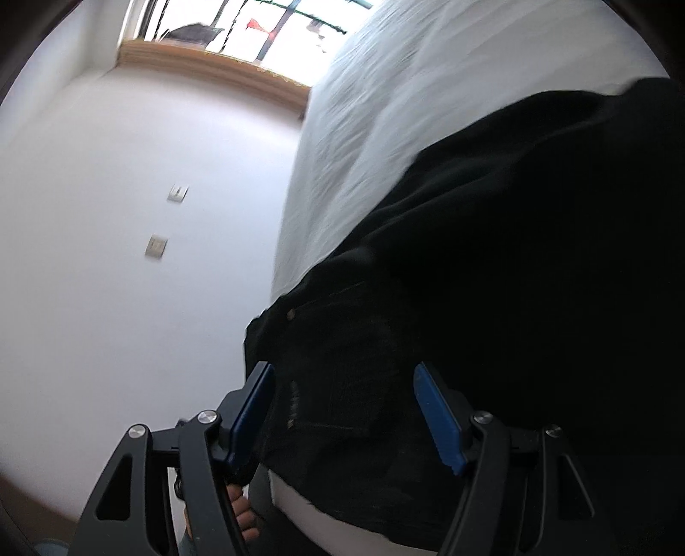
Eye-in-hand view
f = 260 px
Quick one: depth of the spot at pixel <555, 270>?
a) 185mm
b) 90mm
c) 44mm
b
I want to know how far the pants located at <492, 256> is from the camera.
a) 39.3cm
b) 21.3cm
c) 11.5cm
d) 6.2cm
c
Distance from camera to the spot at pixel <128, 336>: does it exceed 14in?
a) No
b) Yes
b
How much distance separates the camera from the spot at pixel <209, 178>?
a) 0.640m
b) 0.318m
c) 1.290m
c
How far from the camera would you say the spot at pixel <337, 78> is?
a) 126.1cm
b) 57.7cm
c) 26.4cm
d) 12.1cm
b
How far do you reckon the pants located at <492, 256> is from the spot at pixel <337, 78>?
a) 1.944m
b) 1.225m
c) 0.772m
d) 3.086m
c
